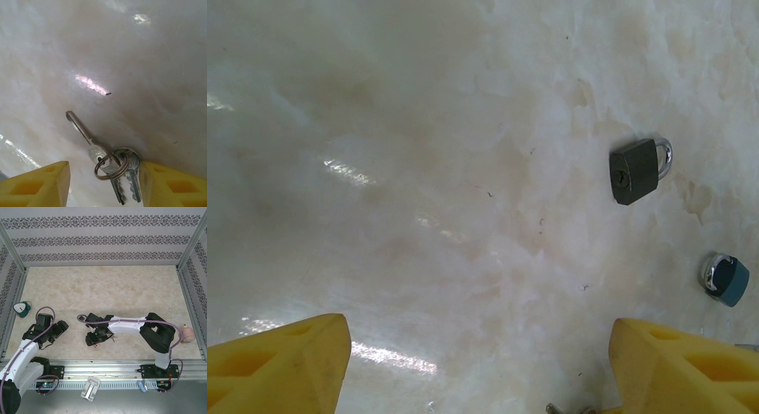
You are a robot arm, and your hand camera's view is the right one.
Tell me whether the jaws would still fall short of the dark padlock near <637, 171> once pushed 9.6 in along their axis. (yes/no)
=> No
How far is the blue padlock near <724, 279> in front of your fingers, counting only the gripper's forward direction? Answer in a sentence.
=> The approach-axis offset between the TCP and the blue padlock near <724, 279> is 15.9 cm.
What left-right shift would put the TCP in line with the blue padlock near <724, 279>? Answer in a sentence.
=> With respect to the gripper tips, the lateral displacement of the blue padlock near <724, 279> is 20.5 cm to the right.
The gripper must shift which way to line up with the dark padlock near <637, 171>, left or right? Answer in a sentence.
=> From the hand's current position, the dark padlock near <637, 171> is to the right.
